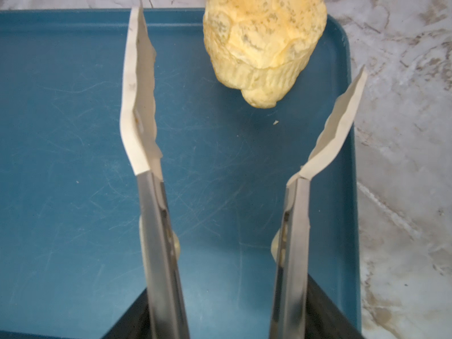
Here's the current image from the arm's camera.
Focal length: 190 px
What is the fingertip distance to the dark-blue tray at 53,271?
A. 0.55 m B. 1.03 m C. 0.29 m D. 0.16 m
Answer: D
Relative to the hand, does the pale bumpy fake bread at 262,36 fall on the left or right?
A. right B. left
Answer: A
How far away does the pale bumpy fake bread at 262,36 sit from the point where this was shot?
A. 0.20 m B. 0.12 m C. 0.07 m
Answer: B
